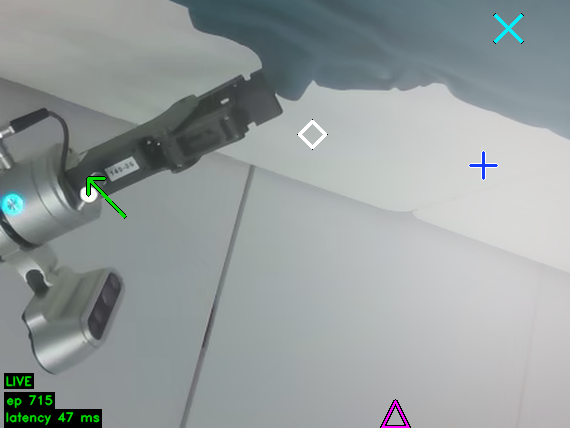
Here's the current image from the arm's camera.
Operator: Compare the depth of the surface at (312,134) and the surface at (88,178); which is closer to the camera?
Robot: the surface at (88,178)
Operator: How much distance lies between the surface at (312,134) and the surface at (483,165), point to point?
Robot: about 15.5 cm
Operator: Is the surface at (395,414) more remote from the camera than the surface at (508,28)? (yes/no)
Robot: yes
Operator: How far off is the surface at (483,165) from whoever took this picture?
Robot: about 66.8 cm
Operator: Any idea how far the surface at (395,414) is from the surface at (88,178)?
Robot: about 49.8 cm
